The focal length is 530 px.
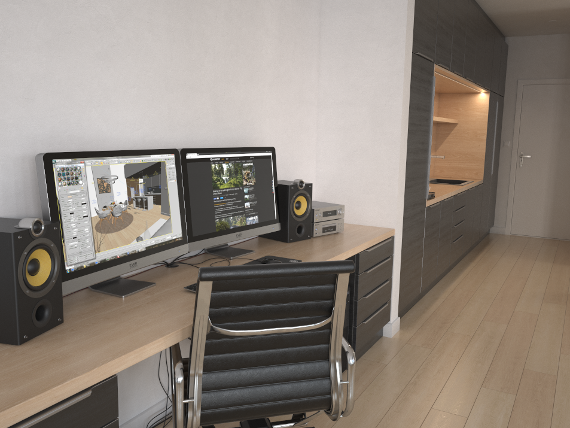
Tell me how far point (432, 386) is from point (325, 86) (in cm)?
202

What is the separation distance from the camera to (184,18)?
2.42 meters

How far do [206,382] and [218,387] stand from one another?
0.04 m

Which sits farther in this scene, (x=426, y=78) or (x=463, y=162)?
(x=463, y=162)

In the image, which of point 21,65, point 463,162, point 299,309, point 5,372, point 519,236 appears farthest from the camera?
point 519,236

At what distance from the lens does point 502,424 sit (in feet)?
8.31

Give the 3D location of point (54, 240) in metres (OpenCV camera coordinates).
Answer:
(-0.70, 0.08, 1.63)

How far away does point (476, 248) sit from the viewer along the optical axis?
6.49 metres

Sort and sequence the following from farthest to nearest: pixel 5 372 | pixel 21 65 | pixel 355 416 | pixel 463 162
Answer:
pixel 463 162, pixel 355 416, pixel 21 65, pixel 5 372

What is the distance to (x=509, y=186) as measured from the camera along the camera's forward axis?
7.36 meters

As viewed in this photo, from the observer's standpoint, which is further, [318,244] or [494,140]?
[494,140]

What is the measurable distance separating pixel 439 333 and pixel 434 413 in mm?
1137

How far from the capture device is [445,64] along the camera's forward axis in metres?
4.25

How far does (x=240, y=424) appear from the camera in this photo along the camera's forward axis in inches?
74.3

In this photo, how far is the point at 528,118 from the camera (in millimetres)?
7143

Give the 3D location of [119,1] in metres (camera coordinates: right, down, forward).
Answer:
(-0.65, -0.83, 2.09)

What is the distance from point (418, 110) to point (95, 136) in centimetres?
240

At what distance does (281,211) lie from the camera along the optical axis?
9.78 ft

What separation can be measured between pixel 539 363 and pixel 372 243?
4.21 feet

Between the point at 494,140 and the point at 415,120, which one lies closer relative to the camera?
the point at 415,120

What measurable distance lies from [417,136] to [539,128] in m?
4.22

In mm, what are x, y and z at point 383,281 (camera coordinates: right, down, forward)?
(632, 433, 3389)

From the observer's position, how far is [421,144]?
385cm
